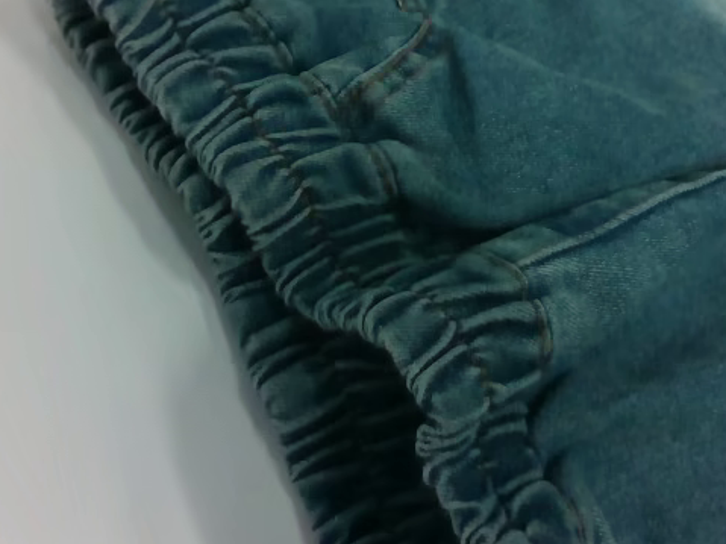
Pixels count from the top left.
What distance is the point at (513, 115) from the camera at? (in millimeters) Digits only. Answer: 254
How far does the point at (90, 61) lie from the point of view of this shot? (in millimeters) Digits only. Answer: 230
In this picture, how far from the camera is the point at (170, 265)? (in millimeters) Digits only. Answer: 220
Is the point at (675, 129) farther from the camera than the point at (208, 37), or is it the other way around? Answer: point at (675, 129)
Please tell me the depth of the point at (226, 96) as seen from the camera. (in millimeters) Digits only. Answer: 226
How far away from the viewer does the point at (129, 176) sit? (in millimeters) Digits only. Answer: 226
